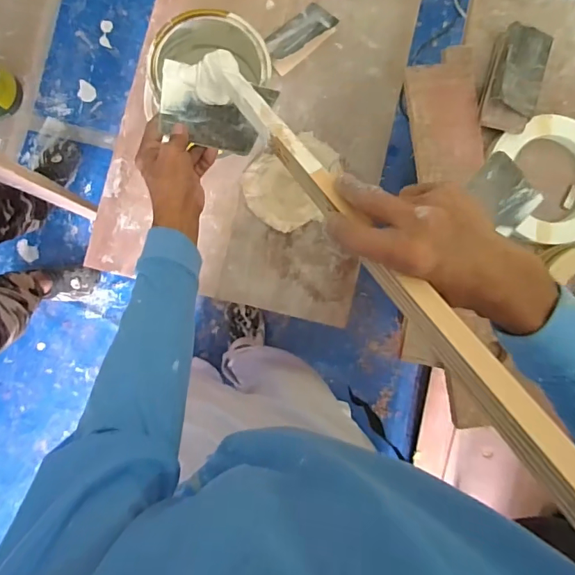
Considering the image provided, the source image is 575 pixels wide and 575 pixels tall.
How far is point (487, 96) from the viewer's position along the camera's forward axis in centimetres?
67.1

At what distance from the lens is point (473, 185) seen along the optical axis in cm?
35.6

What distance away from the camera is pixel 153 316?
438 mm

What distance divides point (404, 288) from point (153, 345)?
0.240m

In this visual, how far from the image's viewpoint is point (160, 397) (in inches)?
16.33

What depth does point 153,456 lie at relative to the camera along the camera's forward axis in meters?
0.393

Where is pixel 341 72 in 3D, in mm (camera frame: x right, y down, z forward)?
(95, -402, 800)

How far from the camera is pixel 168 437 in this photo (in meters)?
0.416

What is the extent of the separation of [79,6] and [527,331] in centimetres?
159.1

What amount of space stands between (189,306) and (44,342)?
112.1 centimetres

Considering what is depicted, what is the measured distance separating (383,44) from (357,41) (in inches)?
1.93

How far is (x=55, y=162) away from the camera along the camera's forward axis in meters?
1.284

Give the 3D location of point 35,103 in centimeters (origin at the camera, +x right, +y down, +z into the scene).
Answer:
(-80.8, -59.3, 131.0)

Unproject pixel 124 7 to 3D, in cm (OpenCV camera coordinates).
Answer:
(-54.3, -93.2, 133.9)

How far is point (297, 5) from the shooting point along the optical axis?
77.2cm

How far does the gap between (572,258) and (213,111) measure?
1.831 feet

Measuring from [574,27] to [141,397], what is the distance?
0.833 m

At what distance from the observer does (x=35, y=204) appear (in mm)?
1180
